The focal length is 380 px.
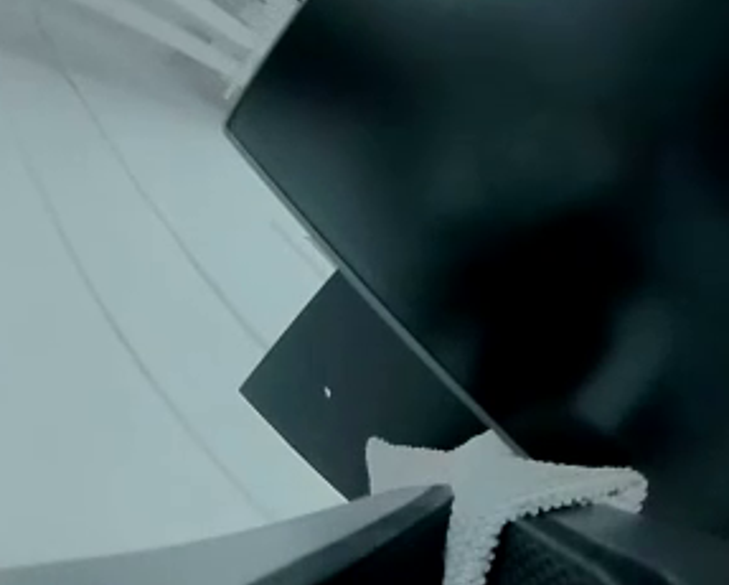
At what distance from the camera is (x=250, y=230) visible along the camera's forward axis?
139.8 centimetres

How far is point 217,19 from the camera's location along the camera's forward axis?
160.3cm

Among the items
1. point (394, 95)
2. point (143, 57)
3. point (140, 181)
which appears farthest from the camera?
point (143, 57)

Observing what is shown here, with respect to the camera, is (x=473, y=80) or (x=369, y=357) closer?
(x=473, y=80)

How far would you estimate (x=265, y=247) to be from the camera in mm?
1376

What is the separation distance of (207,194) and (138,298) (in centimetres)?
67.0

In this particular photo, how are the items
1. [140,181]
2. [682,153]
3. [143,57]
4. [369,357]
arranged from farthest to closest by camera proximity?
[143,57], [140,181], [369,357], [682,153]

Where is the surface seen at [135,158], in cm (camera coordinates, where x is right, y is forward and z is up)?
(-77.9, 123.5, 43.6)

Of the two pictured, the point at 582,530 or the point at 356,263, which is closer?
the point at 582,530

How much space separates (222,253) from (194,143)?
2.579 feet

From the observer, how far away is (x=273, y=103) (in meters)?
0.097

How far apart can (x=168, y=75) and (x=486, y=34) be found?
2.682 m

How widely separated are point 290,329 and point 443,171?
1.142 feet

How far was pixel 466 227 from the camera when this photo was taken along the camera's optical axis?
77 millimetres

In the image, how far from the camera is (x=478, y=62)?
0.225 feet

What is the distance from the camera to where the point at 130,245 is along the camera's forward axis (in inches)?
36.76

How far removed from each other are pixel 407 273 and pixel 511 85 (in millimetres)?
45

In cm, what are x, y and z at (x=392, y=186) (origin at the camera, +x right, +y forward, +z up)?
(0.6, 8.3, 2.3)

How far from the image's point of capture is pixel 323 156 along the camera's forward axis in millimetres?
91

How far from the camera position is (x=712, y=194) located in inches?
2.04

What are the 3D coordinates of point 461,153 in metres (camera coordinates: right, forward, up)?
(0.019, 0.074, 0.028)

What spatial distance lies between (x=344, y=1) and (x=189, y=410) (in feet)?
2.493

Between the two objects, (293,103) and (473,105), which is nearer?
(473,105)
